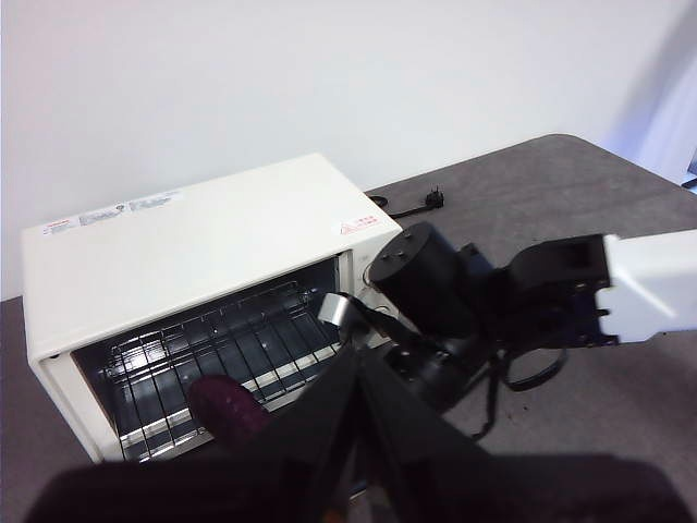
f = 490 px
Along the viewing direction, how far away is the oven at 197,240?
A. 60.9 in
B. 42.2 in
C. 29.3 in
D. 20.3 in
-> D. 20.3 in
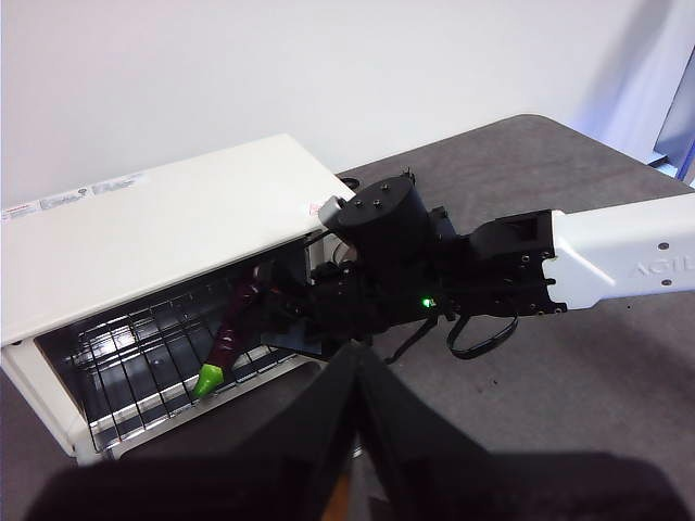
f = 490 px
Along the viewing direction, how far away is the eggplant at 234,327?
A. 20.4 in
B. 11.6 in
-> A. 20.4 in
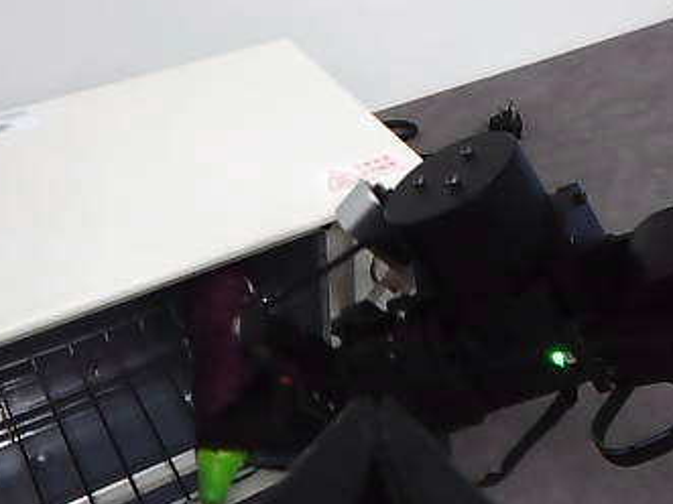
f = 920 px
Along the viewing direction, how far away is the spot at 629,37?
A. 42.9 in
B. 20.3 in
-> A. 42.9 in
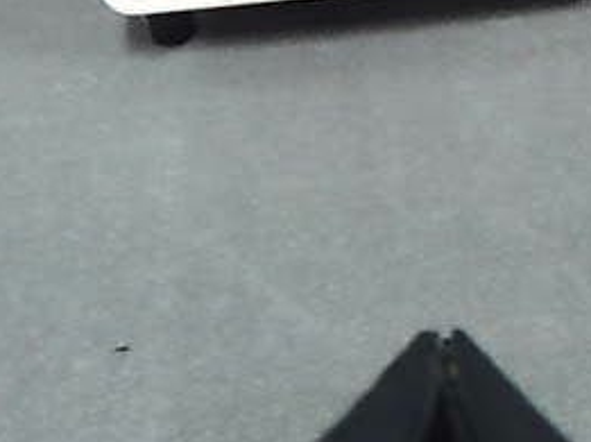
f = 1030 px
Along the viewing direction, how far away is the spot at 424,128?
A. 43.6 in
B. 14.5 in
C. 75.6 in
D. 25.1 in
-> B. 14.5 in
